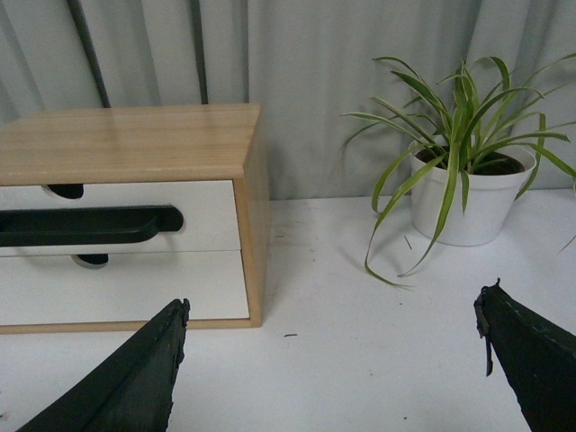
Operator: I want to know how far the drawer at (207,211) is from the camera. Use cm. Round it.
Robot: 34cm
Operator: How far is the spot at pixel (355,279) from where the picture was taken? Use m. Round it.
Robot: 0.51m
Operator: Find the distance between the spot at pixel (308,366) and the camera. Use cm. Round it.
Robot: 39cm
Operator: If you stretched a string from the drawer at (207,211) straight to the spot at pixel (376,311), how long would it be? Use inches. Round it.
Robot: 10in
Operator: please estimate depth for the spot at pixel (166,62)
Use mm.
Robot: 546mm
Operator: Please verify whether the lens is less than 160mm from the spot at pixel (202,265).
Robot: no
